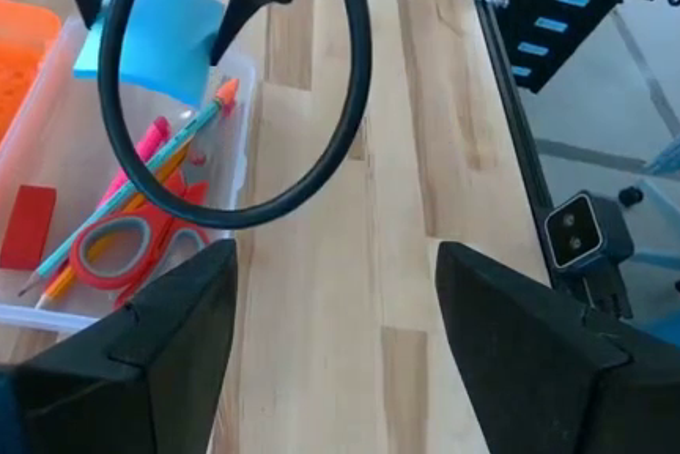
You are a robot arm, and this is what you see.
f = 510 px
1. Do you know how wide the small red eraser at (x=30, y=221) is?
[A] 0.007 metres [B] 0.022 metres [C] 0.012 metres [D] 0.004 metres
B
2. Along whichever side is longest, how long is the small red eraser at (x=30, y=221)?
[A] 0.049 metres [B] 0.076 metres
A
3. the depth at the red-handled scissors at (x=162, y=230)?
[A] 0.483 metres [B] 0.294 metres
B
